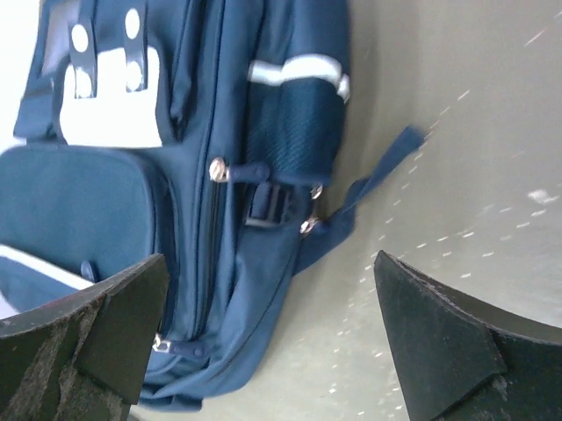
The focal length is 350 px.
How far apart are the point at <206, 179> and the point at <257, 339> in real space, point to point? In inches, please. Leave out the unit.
5.7
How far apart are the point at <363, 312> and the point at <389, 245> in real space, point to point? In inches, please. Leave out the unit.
2.4
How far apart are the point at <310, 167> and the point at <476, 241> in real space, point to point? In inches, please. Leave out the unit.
5.1
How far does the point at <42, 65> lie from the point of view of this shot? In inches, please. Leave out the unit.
14.1
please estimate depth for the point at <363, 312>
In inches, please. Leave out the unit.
11.2
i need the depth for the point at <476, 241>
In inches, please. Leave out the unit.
9.5
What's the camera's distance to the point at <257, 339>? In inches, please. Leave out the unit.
11.3
